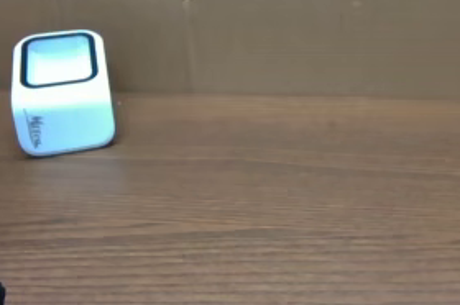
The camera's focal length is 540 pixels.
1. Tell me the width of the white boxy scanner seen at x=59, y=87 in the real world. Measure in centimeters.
8.7 cm
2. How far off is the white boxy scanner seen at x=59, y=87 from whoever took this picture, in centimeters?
50.6 cm
